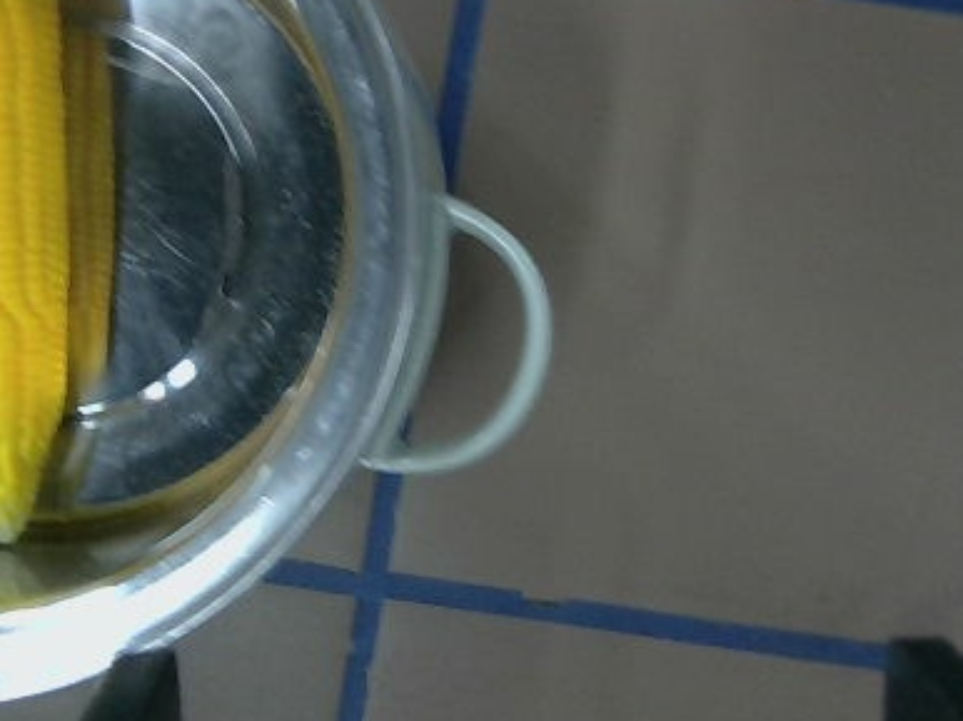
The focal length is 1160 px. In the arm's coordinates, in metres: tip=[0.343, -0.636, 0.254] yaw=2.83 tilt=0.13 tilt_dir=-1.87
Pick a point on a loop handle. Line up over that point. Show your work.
Loop handle: at (485, 340)
Spot straight below the gripper: (482, 435)
Gap right in the picture ≈ 0.002 m
Gap up in the picture ≈ 0.034 m
Picture right, in the arm's axes = (cos(yaw), sin(yaw)) = (cos(2.83), sin(2.83)) = (-0.952, 0.307)
Picture up, in the arm's axes = (-sin(yaw), cos(yaw)) = (-0.307, -0.952)
Move = gap right × picture right + gap up × picture up = 0.002 × (-0.952, 0.307) + 0.034 × (-0.307, -0.952) = (-0.012, -0.032) m
New position = tip + move = (0.343, -0.636) + (-0.012, -0.032) = (0.331, -0.668) m
Distance to move = √((-0.012)² + (-0.032)²) = 0.034 m
Lined up already (within 0.02 m)? 0.034 ≥ 0.02, so no
